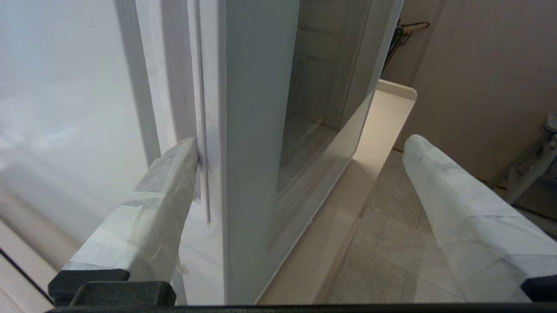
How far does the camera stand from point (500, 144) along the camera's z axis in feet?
6.174

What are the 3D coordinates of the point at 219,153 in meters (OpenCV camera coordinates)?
(-0.026, -0.003, 0.123)

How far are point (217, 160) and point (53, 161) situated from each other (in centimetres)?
18.8

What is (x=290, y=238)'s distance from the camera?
12.64 inches

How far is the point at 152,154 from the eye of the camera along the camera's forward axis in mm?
143

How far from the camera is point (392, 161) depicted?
2129mm

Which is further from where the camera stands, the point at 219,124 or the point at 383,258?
the point at 383,258

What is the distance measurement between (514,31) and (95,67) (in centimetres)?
210.2

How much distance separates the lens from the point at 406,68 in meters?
1.900

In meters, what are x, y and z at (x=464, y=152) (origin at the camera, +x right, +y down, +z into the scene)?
(1.314, -0.048, 2.014)

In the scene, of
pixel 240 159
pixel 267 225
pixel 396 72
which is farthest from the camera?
pixel 396 72

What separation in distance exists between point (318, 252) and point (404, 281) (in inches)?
50.09

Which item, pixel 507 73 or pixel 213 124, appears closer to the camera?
pixel 213 124

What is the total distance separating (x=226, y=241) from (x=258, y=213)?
0.038 metres

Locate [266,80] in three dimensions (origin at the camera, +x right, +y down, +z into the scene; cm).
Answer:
(-0.7, -3.9, 14.2)

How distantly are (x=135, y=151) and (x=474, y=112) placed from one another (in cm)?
220.0

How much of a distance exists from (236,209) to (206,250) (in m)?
0.034

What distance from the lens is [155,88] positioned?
0.381 ft

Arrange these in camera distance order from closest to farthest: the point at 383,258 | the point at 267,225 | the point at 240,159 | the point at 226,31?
the point at 226,31 < the point at 240,159 < the point at 267,225 < the point at 383,258

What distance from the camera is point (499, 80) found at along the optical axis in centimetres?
170.4

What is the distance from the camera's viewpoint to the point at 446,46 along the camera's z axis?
1741mm

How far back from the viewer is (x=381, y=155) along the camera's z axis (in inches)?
21.96

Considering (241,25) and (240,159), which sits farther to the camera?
(240,159)
